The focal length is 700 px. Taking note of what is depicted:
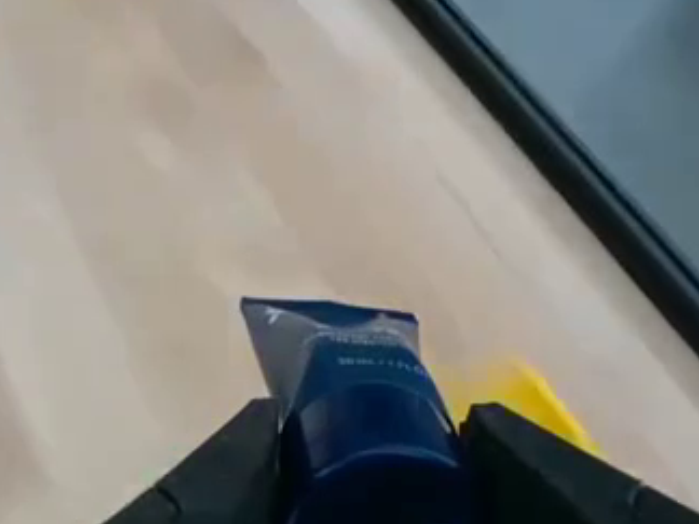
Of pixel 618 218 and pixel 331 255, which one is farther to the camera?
pixel 618 218

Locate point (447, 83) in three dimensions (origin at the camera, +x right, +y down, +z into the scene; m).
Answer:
(0.059, -0.108, 0.440)

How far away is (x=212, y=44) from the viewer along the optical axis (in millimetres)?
396

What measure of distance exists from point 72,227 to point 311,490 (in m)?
0.254

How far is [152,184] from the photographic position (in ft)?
1.076

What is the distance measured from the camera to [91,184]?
318 millimetres

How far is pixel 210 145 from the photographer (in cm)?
35.3

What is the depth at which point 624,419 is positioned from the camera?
0.330 meters

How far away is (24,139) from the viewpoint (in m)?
0.321

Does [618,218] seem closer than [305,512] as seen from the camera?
No

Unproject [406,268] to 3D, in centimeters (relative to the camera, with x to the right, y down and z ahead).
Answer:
(2.7, 0.4, 34.4)

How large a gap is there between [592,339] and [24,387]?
0.859ft

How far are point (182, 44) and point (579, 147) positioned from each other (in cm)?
23.1

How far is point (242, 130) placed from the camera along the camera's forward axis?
14.37 inches

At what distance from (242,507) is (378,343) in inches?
1.76

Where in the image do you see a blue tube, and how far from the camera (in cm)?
[352, 456], 8.1 cm

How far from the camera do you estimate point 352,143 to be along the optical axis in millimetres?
384

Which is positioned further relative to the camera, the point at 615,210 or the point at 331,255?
the point at 615,210
